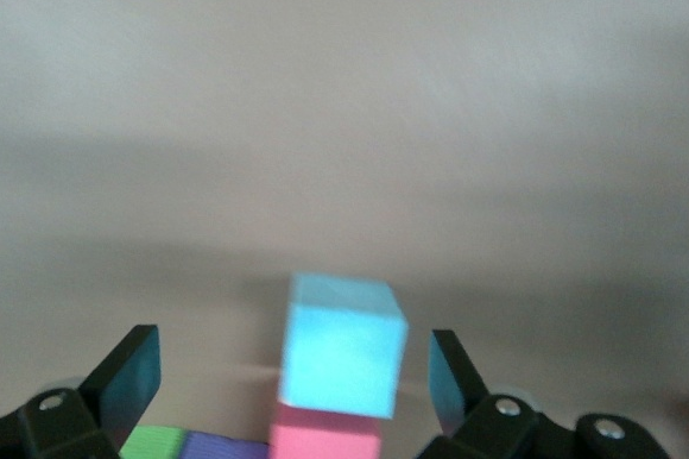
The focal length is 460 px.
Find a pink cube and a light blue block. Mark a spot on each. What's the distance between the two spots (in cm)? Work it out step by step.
Pink cube: pixel (303, 434), depth ≈ 25.3 cm
Light blue block: pixel (346, 334), depth ≈ 25.1 cm
Difference in the image plane ≈ 6.1 cm
Depth difference = 25.3 - 25.1 = 0.2 cm
Distance = √(difference in the image plane² + depth difference²) = √(6.1² + 0.2²) = 6.1 cm
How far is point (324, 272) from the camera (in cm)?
30.7
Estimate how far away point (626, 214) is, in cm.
30.6
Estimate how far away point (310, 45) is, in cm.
28.8
